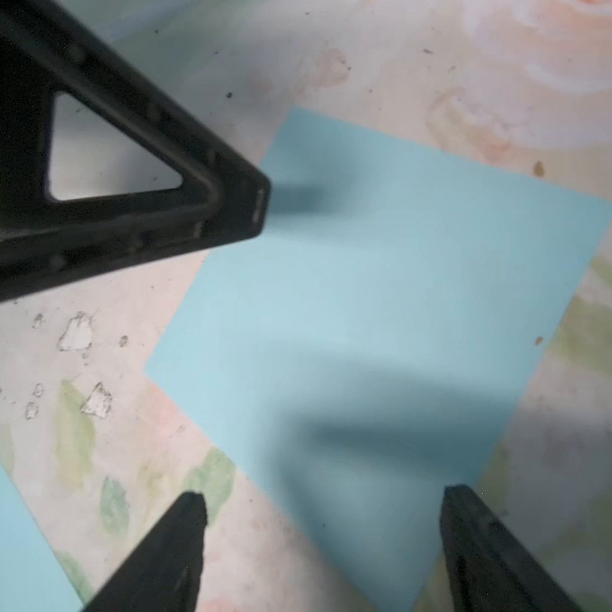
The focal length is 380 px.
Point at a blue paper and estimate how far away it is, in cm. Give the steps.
Pixel: (348, 354)
Opposite edges: (272, 497), (452, 155)
Apparent size = sqrt((452 - 272)^2 + (497 - 155)^2) = 386 px
Actual size ≈ 11.7 cm
Depth = focal length * actual size / apparent size = 380 * 11.7 / 386 = 11.5 cm
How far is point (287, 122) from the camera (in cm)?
15.6
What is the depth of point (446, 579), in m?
0.094
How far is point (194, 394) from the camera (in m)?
0.138
